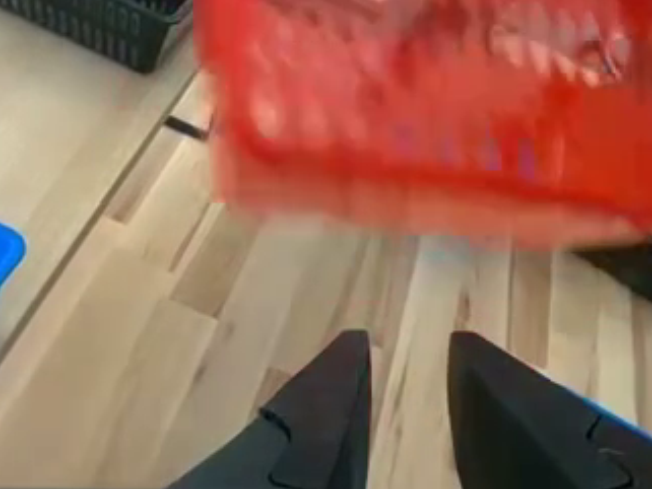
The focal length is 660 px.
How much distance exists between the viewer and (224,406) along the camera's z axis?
17.48 inches

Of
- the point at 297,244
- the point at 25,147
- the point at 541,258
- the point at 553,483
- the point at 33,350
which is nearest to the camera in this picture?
the point at 553,483

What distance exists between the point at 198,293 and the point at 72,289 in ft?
0.28

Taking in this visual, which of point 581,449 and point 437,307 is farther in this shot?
point 437,307

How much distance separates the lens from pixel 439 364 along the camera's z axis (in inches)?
20.39

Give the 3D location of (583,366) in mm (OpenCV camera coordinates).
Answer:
(226, 107, 564)

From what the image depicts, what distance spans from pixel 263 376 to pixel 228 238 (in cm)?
11.8

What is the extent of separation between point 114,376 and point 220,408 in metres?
0.07

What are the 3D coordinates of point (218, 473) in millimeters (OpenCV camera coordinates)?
(-10, 22, 62)

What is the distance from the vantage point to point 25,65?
0.36 meters

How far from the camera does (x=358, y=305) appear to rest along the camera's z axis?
0.53 meters

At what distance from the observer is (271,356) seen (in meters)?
0.48

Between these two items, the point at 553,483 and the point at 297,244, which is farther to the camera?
the point at 297,244

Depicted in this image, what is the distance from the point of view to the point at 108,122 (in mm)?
357

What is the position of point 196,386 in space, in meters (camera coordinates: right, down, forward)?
(-0.087, 0.095, 0.445)

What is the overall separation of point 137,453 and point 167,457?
0.02 metres

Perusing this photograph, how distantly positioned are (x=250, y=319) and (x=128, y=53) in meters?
0.21

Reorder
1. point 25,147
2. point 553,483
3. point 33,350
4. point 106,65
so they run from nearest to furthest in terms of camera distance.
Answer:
point 553,483, point 25,147, point 106,65, point 33,350

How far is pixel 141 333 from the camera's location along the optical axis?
1.494 ft

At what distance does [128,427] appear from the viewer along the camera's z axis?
417mm

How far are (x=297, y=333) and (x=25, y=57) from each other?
255 mm

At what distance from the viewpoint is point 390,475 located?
45.2cm

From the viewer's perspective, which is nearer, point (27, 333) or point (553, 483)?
point (553, 483)
